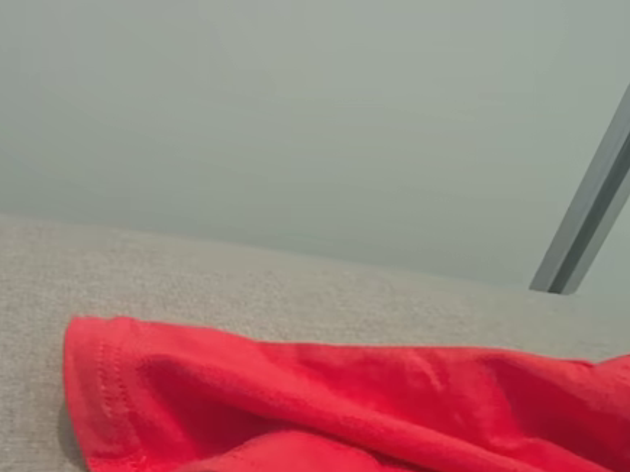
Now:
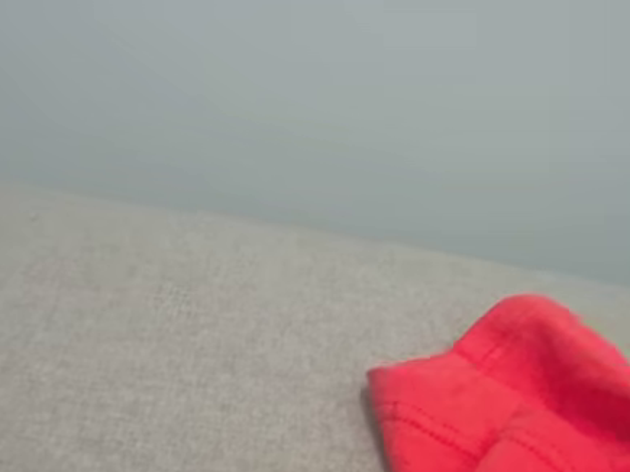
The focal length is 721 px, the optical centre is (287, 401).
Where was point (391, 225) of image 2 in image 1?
[158, 215]
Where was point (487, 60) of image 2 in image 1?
[231, 50]
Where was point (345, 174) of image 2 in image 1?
[104, 165]
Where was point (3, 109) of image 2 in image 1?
out of view
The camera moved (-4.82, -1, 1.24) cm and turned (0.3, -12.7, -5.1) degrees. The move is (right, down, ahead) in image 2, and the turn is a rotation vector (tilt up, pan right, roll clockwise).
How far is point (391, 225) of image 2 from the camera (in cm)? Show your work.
Same point in image 1: (158, 215)
Lens distortion: small
Corrected for the turn = (158, 215) rotated by (-0.3, 12.7, 5.1) degrees = (336, 218)
Disparity in x = 336 − 391 = -55 px
Pixels from centre = 336 − 287 = 49 px
Depth = (focal length × move right − pixels from centre × move ahead) / disparity = (721 × (-4.82) − 49 × 1.24) / (-55) = (-3475.22 − 60.76) / (-55) = -3535.98 / (-55) = 64.3 cm
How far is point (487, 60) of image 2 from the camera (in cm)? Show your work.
Same point in image 1: (231, 50)
Lens distortion: small
Corrected for the turn = (231, 50) rotated by (-0.3, 12.7, 5.1) degrees = (423, 54)
Disparity in x = 423 − 487 = -64 px
Pixels from centre = 423 − 287 = 136 px
Depth = (focal length × move right − pixels from centre × move ahead) / disparity = (721 × (-4.82) − 136 × 1.24) / (-64) = (-3475.22 − 168.64) / (-64) = -3643.86 / (-64) = 56.9 cm
